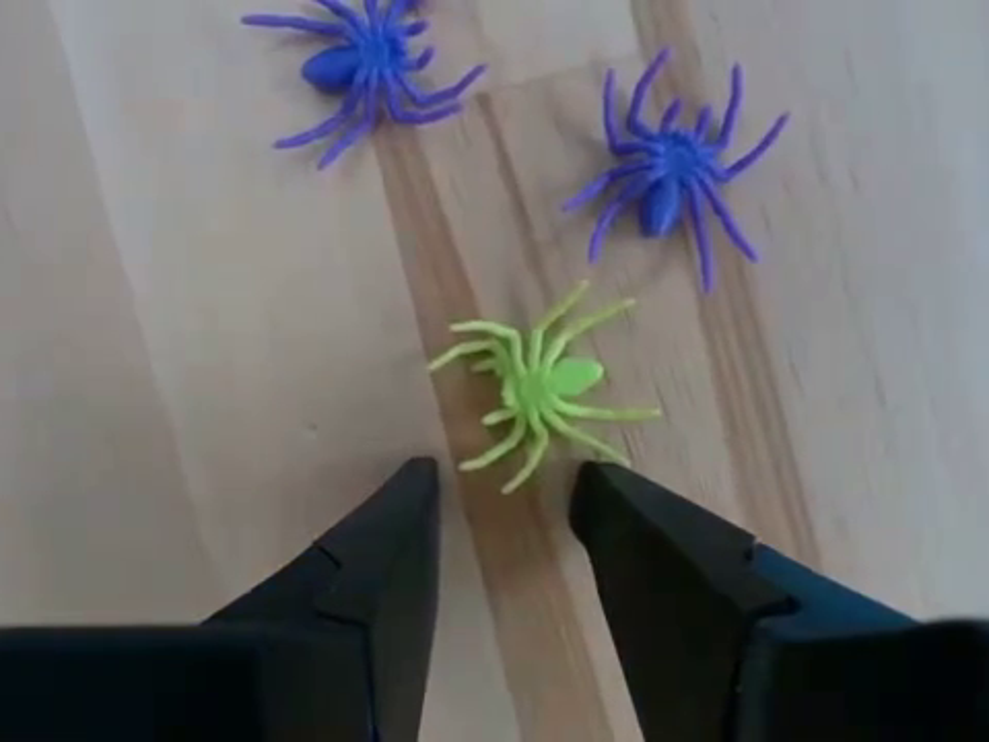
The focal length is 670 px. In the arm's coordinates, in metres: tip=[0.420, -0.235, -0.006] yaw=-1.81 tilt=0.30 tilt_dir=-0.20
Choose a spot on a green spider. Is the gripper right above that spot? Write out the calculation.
Green spider: pixel (542, 388)
Where the gripper would land: (526, 485)
Gap right in the picture ≈ 0.001 m
Gap up in the picture ≈ 0.016 m
Picture right, in the arm's axes = (cos(yaw), sin(yaw)) = (cos(-1.81), sin(-1.81)) = (-0.237, -0.972)
Picture up, in the arm's axes = (-sin(yaw), cos(yaw)) = (0.972, -0.237)
Move = gap right · picture right + gap up · picture up = 0.001 · (-0.237, -0.972) + 0.016 · (0.972, -0.237) = (0.015, -0.005) m
New position = tip + move = (0.420, -0.235) + (0.015, -0.005) = (0.435, -0.240) m
Length of the move = √(0.015² + (-0.005)²) = 0.016 m
Lined up (within 0.02 m)? 0.016 < 0.02, so yes
